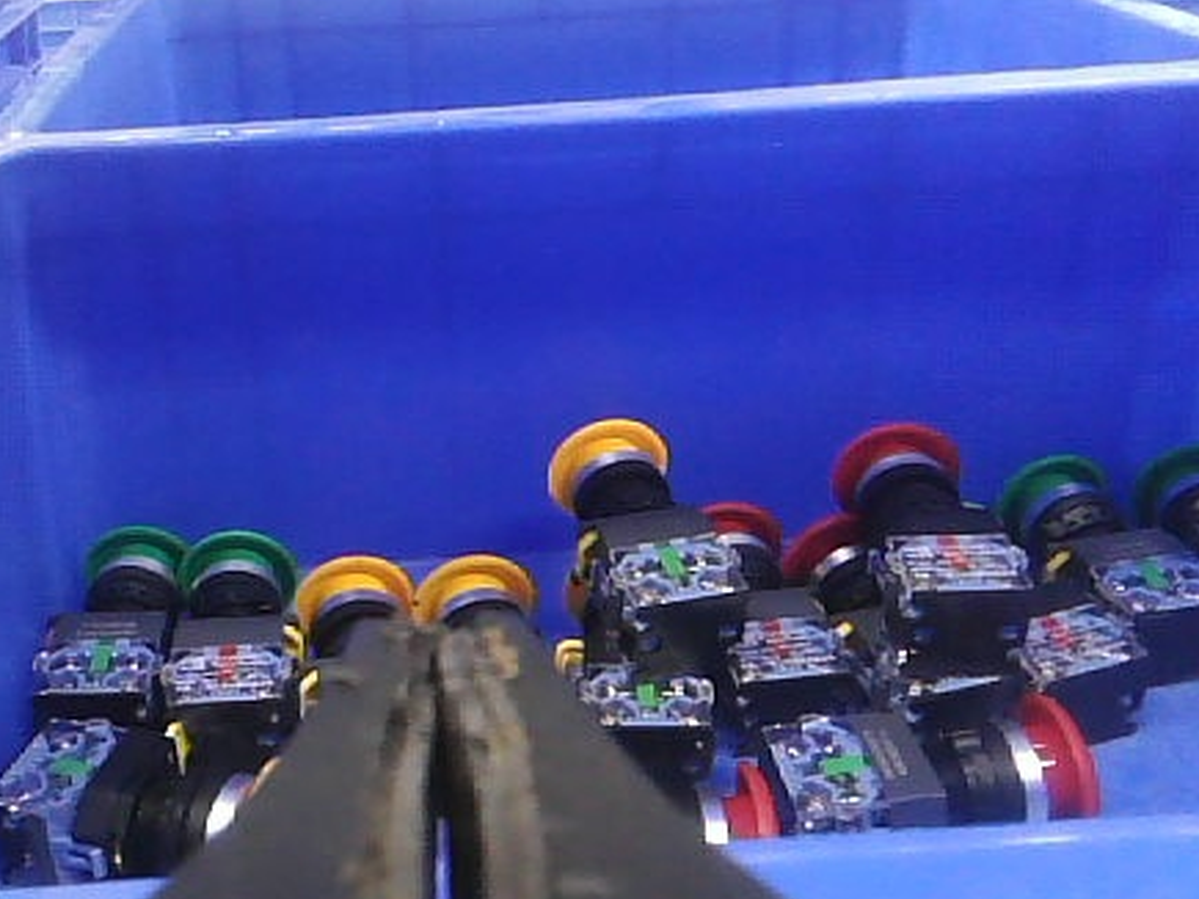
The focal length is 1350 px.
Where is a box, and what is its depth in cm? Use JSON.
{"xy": [820, 15], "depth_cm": 72.4}
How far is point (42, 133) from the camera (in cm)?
41.8
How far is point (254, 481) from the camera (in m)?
0.456
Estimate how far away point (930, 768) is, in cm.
34.2
